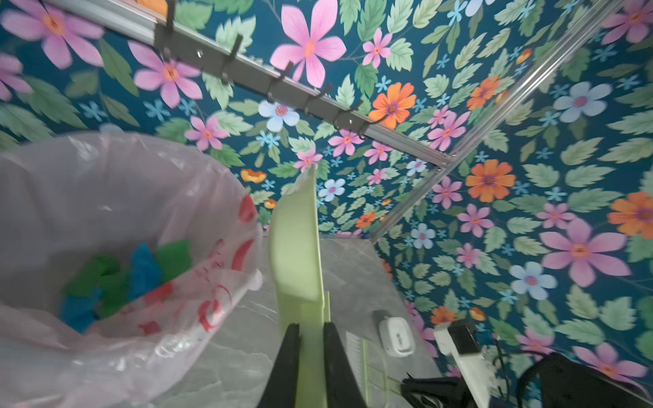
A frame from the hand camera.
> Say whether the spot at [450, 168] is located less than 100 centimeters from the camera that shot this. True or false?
true
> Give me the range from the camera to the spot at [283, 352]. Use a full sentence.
The z-distance from the camera to the spot at [283, 352] is 7.6 centimeters.
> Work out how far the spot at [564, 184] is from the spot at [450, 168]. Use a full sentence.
Between the spot at [564, 184] and the spot at [450, 168], the distance is 26.6 centimeters.
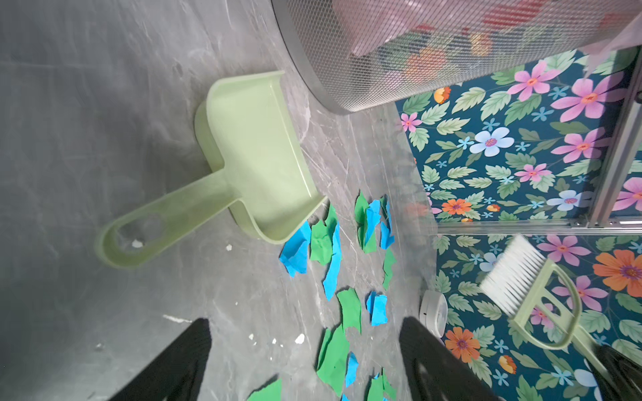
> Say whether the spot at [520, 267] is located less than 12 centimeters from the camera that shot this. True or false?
false
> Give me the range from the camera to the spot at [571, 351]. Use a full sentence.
The z-distance from the camera to the spot at [571, 351] is 55.5 centimeters.
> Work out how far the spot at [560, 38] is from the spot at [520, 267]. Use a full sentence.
Between the spot at [560, 38] and the spot at [520, 267], the distance is 21.4 centimeters.
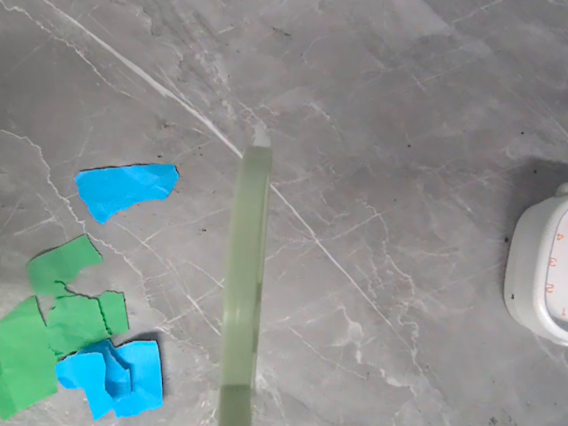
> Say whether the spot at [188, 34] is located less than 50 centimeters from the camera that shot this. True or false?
true
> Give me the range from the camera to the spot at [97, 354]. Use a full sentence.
The z-distance from the camera to the spot at [97, 354] is 28.5 centimeters.
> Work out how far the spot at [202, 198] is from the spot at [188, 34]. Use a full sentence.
Between the spot at [202, 198] and the spot at [188, 34], the distance is 12.2 centimeters.
